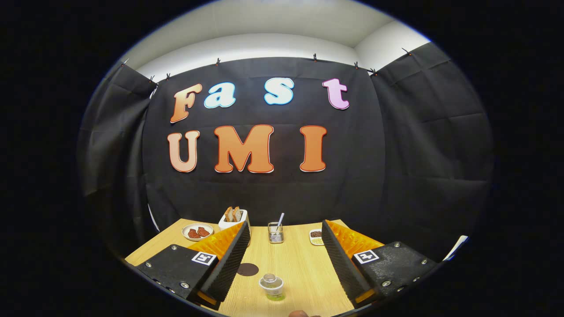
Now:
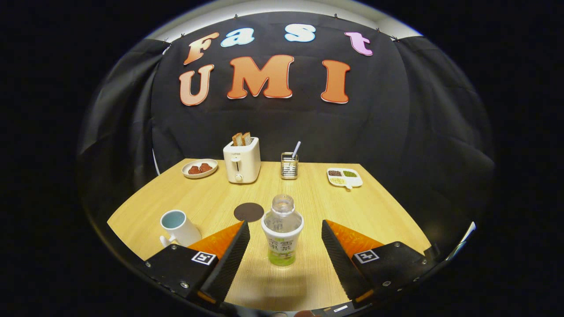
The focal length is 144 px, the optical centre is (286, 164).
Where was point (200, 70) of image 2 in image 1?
[187, 135]
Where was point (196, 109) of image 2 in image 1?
[187, 176]
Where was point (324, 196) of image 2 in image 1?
[307, 258]
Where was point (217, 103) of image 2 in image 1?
[206, 174]
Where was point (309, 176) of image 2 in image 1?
[294, 239]
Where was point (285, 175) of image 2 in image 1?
[273, 240]
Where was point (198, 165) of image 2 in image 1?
[195, 229]
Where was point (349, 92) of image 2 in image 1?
[326, 158]
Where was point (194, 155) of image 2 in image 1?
[189, 217]
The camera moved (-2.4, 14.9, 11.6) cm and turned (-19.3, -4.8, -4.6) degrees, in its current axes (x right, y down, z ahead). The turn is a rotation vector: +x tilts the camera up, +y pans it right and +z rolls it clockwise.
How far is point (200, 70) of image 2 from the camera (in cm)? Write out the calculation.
In image 1: (187, 135)
Lens distortion: too large to triangulate
Estimated depth ≈ 57.9 cm
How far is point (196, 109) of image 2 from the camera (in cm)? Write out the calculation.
In image 1: (187, 176)
Lens distortion: too large to triangulate
Estimated depth ≈ 69.5 cm
